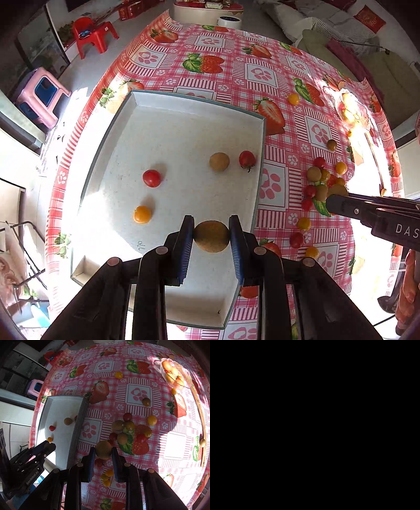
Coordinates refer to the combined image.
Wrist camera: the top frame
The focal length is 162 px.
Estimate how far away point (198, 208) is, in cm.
19.5
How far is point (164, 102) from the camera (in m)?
0.218
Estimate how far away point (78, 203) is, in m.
0.169
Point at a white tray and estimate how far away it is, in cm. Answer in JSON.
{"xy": [183, 102], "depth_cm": 21.3}
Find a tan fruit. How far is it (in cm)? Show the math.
Pixel: (219, 162)
Edge pixels: (208, 162), (229, 162)
Size in the image = 229 − 208 = 21 px
Actual size ≈ 2.6 cm
Distance = focal length × actual size ÷ size in the image = 162 × 2.6 ÷ 21 = 20.1 cm
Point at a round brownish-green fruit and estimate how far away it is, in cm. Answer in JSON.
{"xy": [211, 236], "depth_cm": 10.4}
